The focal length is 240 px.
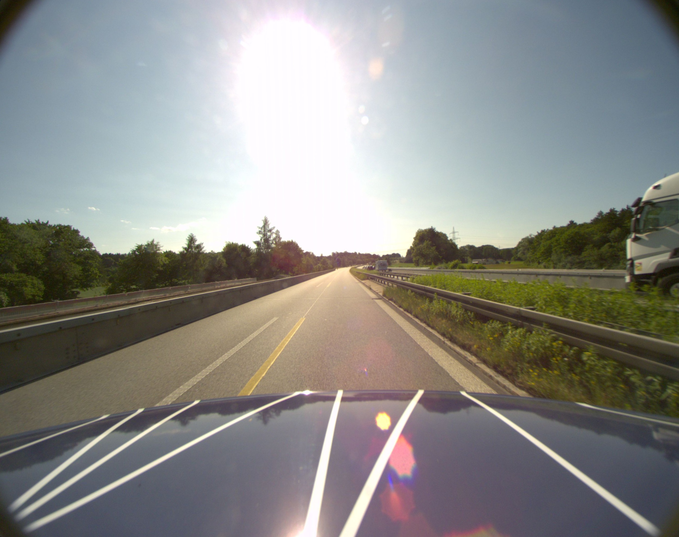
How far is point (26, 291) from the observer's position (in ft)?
142

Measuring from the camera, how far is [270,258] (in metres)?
44.2

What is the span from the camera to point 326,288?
18802 mm

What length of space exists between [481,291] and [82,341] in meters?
7.94

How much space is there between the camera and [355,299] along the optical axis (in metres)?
12.3

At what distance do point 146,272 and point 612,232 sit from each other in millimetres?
124384

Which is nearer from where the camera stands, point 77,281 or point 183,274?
point 183,274

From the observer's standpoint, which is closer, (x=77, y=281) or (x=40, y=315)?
(x=40, y=315)

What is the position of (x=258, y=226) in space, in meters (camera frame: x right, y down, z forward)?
(-14.91, -8.10, 43.24)

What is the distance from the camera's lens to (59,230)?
5992cm

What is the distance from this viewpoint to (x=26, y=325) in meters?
7.57

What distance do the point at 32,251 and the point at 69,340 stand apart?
6641 centimetres

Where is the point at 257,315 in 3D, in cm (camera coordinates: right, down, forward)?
(-299, 161, 861)

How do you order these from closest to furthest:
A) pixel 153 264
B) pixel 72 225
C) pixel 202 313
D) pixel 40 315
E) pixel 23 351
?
pixel 23 351, pixel 202 313, pixel 40 315, pixel 153 264, pixel 72 225

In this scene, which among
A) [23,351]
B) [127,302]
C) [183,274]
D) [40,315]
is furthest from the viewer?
[183,274]

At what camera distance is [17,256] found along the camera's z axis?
41.3 meters

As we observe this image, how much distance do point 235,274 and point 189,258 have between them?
18674 mm

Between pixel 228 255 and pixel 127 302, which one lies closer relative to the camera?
pixel 127 302

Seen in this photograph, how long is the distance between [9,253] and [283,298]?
6531cm

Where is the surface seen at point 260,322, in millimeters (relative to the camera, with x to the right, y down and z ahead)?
(-2523, 1610, 7483)

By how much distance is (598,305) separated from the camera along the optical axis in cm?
358

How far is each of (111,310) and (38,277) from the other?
193ft

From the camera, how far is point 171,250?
1680 inches
